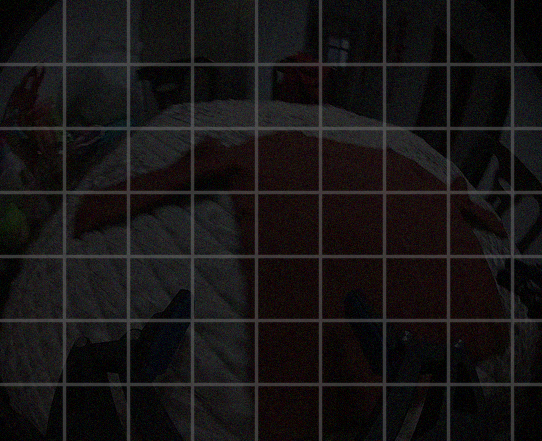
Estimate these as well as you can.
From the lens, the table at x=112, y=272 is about 14 centimeters away.
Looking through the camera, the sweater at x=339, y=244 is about 17 centimeters away.
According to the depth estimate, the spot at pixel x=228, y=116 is 43 centimeters from the camera.
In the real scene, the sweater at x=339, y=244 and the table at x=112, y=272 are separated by 20 centimeters, point to point.
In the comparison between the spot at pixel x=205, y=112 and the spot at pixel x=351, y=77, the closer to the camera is the spot at pixel x=205, y=112.
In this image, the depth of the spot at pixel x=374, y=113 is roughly 231 centimeters.
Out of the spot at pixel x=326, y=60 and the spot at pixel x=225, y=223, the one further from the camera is the spot at pixel x=326, y=60.
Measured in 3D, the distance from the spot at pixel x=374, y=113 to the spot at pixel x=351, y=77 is 96 centimeters.
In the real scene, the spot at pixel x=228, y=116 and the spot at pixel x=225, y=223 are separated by 36 centimeters, point to point.
